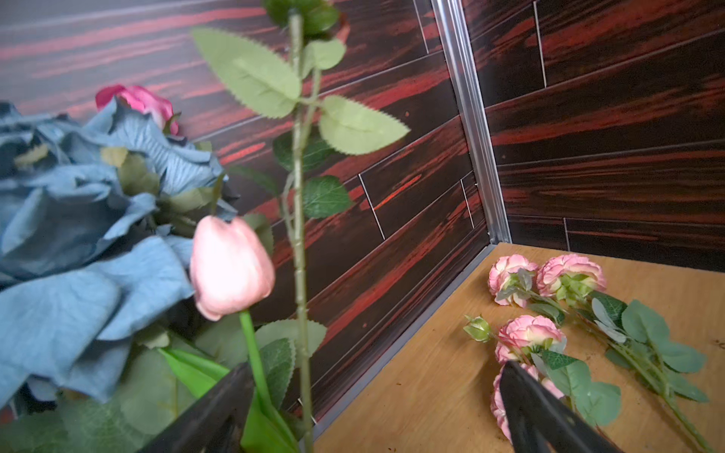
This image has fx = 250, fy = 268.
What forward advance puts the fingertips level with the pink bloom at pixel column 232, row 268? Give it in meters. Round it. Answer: 0.03
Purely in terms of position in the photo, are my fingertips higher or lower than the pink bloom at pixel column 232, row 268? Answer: lower
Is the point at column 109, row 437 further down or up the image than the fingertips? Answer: down
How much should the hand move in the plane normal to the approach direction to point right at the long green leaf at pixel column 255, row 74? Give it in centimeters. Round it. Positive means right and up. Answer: (-5, 10)
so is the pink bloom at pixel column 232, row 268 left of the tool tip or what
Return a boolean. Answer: true
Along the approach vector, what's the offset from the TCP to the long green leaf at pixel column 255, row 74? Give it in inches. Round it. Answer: 3
